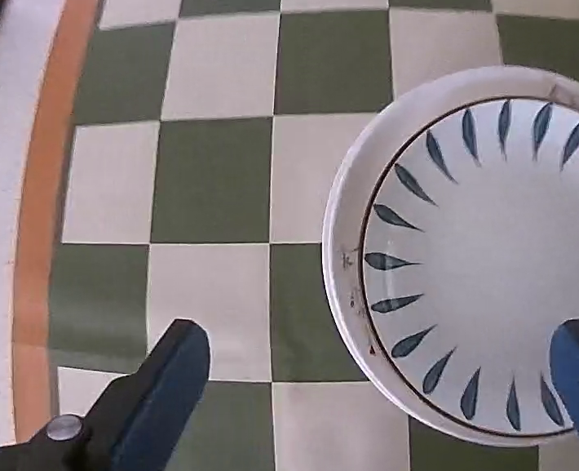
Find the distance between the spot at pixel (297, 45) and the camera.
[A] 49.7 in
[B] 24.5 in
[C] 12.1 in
C
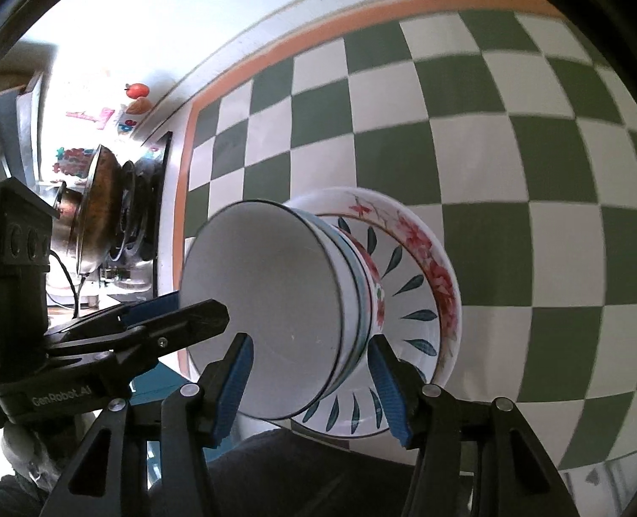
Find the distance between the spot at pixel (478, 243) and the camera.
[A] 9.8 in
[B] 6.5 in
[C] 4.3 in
B
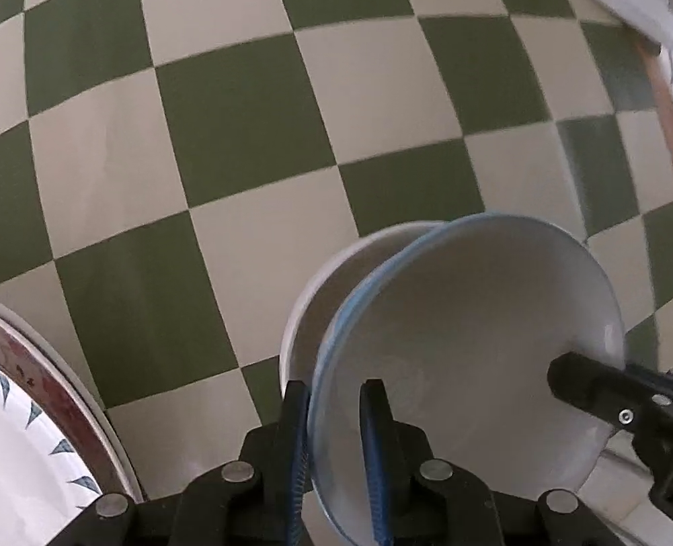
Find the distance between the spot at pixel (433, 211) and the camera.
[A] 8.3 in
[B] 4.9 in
A
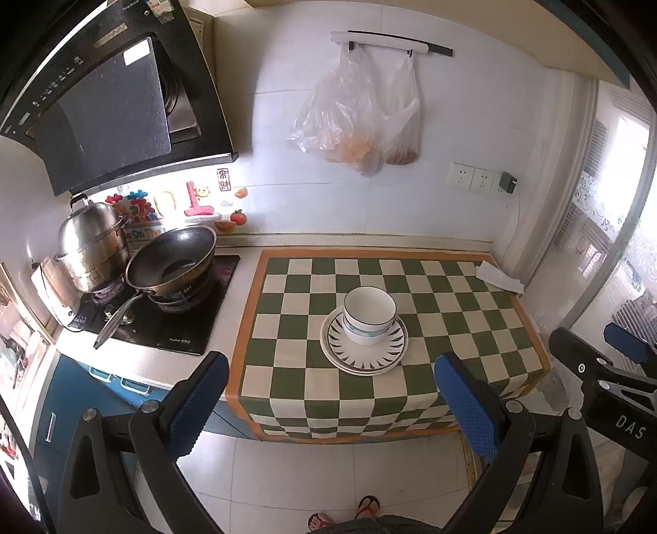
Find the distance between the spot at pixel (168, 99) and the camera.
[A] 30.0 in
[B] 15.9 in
B
